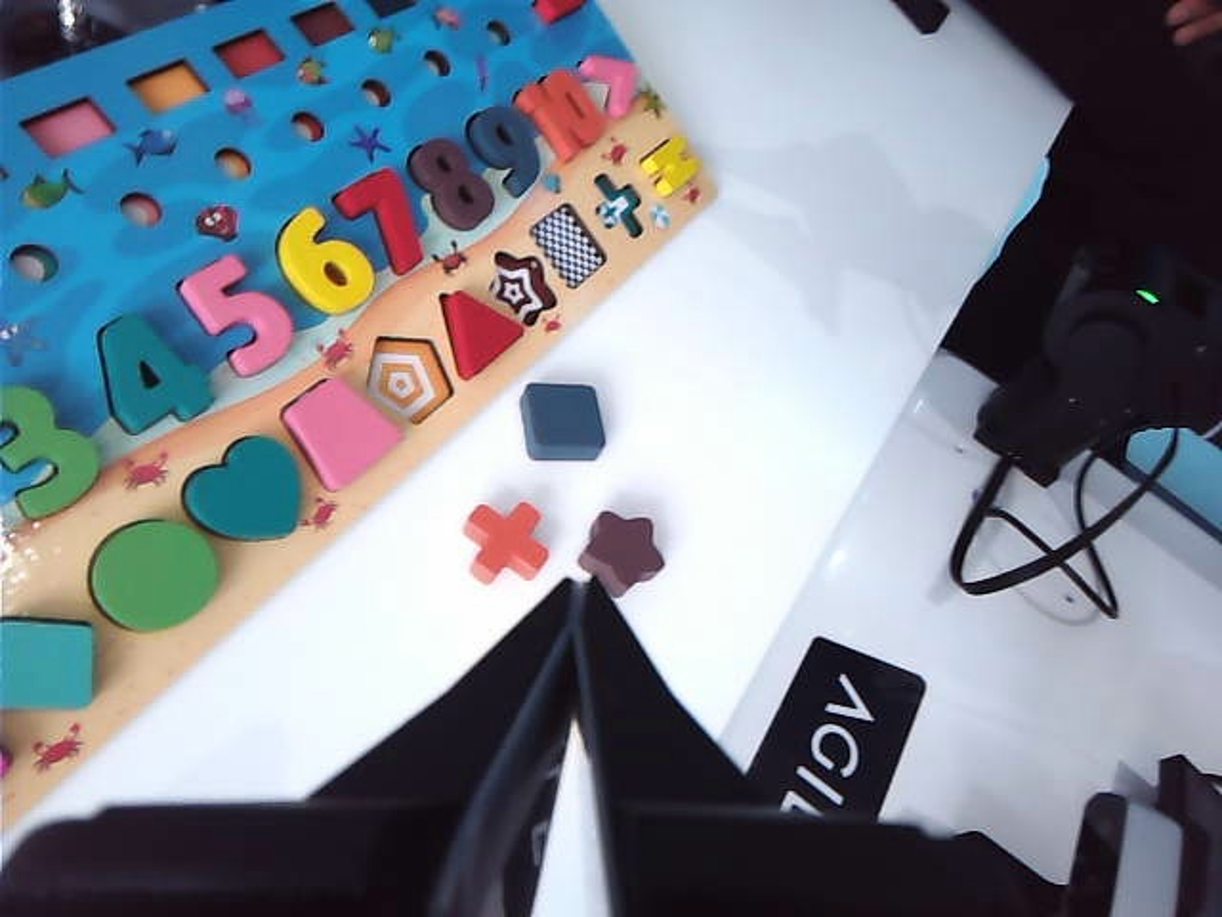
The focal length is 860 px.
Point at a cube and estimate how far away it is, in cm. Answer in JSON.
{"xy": [564, 423], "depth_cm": 34.8}
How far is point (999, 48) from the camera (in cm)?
71.5
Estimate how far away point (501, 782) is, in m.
0.071
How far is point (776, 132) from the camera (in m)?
0.531
